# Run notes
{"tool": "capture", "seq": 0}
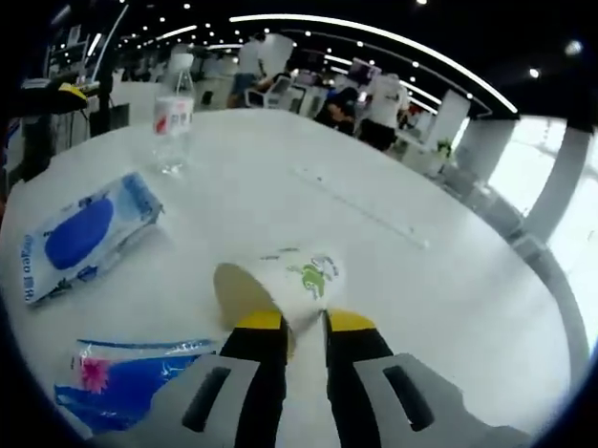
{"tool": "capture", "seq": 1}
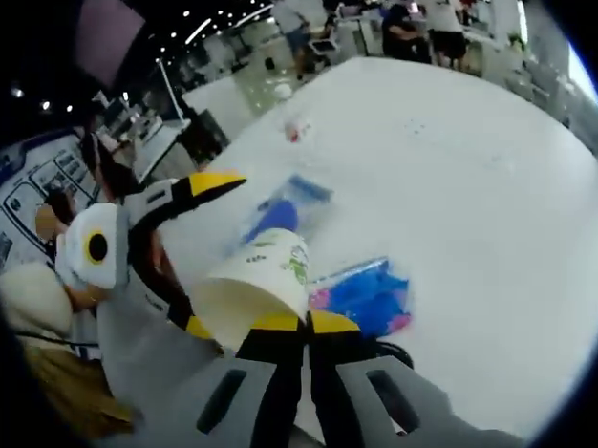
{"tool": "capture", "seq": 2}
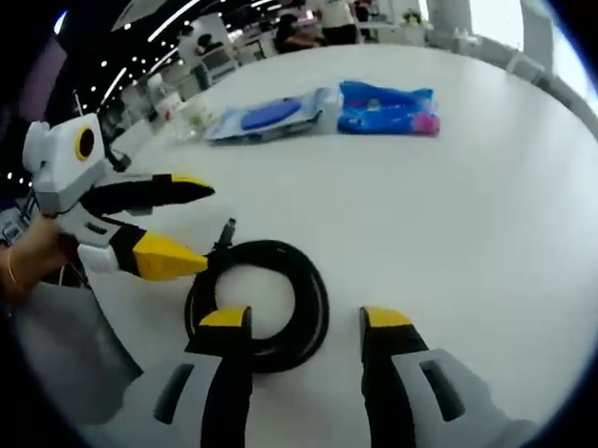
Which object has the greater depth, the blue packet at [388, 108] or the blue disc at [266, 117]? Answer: The blue disc.
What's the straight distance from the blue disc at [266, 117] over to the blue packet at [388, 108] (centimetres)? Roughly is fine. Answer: 17 centimetres.
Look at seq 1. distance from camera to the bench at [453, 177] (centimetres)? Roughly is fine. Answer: 28 centimetres.
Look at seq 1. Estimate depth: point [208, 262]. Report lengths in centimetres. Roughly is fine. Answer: 37 centimetres.
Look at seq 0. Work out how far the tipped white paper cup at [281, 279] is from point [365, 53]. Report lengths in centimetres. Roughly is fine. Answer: 569 centimetres.
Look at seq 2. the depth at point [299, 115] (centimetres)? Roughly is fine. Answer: 25 centimetres.
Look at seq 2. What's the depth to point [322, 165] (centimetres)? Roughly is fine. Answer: 20 centimetres.
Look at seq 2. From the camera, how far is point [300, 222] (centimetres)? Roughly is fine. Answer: 17 centimetres.
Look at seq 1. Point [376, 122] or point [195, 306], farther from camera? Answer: Point [376, 122].
